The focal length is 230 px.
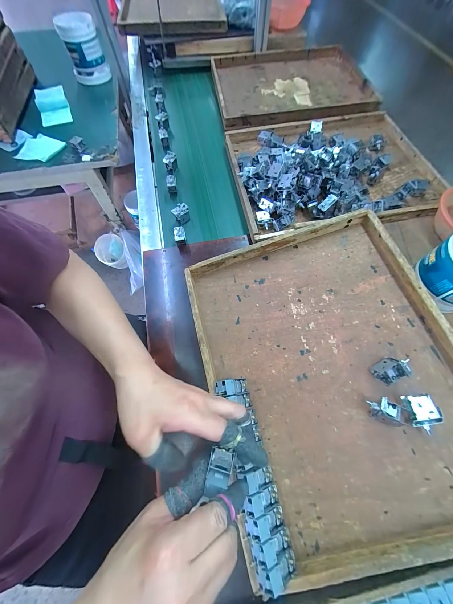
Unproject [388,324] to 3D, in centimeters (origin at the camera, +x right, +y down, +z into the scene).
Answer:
(28.0, 3.9, 39.3)

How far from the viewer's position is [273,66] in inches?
28.48

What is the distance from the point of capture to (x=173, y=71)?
31.08 inches

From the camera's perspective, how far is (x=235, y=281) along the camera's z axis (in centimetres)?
47.5

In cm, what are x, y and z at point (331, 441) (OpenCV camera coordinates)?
(16.2, 21.7, 35.3)

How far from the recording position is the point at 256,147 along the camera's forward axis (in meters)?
0.634

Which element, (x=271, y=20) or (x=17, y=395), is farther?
(x=271, y=20)

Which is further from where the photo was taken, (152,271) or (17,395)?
(152,271)

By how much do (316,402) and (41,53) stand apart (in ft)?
4.569

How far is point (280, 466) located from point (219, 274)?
35.6cm

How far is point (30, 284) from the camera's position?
0.250 m

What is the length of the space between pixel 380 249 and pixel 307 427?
344 mm

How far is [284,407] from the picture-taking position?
38.2cm

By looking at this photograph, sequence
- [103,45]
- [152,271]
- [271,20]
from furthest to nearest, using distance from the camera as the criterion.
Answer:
[103,45] > [271,20] > [152,271]

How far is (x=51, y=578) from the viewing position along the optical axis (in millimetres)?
342

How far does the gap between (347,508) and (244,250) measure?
17.32 inches

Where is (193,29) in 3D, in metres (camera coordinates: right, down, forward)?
(-0.108, -0.893, 0.747)

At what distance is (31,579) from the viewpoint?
0.337m

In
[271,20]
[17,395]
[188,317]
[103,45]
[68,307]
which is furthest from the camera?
[103,45]

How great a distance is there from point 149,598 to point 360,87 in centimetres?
111.6

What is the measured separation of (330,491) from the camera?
0.332 metres

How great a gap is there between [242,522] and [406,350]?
35.8cm
